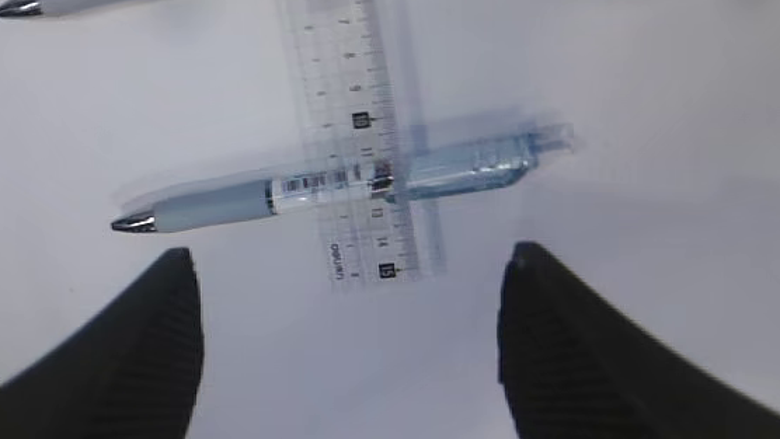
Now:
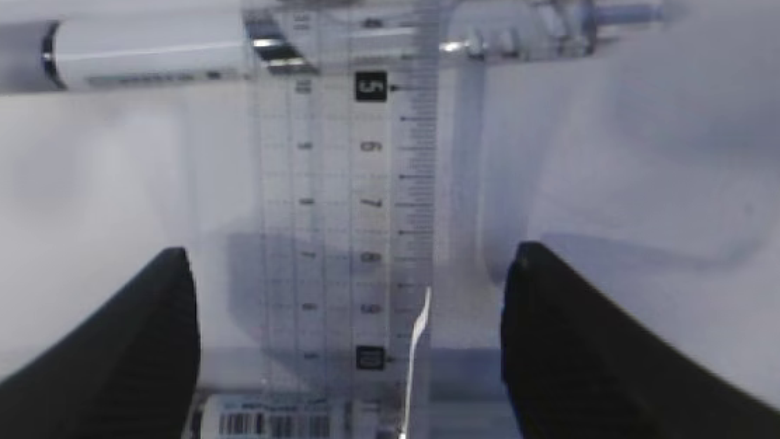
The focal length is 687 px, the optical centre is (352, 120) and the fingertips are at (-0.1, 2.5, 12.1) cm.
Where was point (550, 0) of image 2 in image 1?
out of view
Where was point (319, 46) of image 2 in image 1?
out of view
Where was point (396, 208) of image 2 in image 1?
[357, 22]
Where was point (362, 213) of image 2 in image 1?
[339, 29]
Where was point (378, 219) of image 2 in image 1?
[349, 31]
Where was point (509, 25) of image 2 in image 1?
out of view
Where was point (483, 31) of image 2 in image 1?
out of view
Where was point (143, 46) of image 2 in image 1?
out of view
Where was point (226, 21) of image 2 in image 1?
out of view
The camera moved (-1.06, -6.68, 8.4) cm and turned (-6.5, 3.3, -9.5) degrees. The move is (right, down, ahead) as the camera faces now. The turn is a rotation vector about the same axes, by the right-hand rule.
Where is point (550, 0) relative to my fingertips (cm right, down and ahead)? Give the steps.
Match in image 1: out of view, so can't triangulate
Estimated depth ≈ 10.3 cm
Right of the camera = (x - centre x) * depth / focal length = (550 - 352) * 10.3 / 687 = 3.0 cm
Down from the camera = (y - centre y) * depth / focal length = (0 - 120) * 10.3 / 687 = -1.8 cm
Offset = (right, down, depth) - fingertips = (3.0, -1.8, 10.3) - (-0.1, 2.5, 12.1) = (3.1, -4.3, -1.8) cm
Between the fingers? no
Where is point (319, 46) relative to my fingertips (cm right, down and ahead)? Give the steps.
Match in image 1: out of view, so can't triangulate
Estimated depth ≈ 10.7 cm
Right of the camera = (x - centre x) * depth / focal length = (319 - 352) * 10.7 / 687 = -0.5 cm
Down from the camera = (y - centre y) * depth / focal length = (46 - 120) * 10.7 / 687 = -1.2 cm
Offset = (right, down, depth) - fingertips = (-0.5, -1.2, 10.7) - (-0.1, 2.5, 12.1) = (-0.4, -3.7, -1.4) cm
Between the fingers? no
